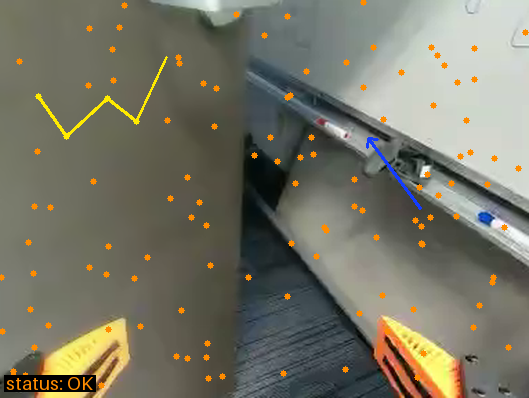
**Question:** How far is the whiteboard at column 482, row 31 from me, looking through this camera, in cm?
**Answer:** Roughly 64.7 centimeters.

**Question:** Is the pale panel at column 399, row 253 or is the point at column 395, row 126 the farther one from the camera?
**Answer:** The pale panel at column 399, row 253 is further.

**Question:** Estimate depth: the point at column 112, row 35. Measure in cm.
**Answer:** About 27.0 centimeters from the camera.

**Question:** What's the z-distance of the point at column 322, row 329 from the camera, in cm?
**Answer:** Estimated at 117.9 centimeters.

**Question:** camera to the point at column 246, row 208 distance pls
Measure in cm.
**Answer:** About 177.4 centimeters from the camera.

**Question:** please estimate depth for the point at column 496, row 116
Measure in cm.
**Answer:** Estimated at 64.2 centimeters.

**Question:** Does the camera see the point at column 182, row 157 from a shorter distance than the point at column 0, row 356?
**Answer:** No

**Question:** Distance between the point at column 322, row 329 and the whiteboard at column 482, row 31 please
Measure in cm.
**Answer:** It comes to 95.2 centimeters.

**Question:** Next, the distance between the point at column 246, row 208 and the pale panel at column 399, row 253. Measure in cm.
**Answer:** I get 89.4 centimeters.

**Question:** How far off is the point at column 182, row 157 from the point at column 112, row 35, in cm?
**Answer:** Straight line: 14.8 centimeters.

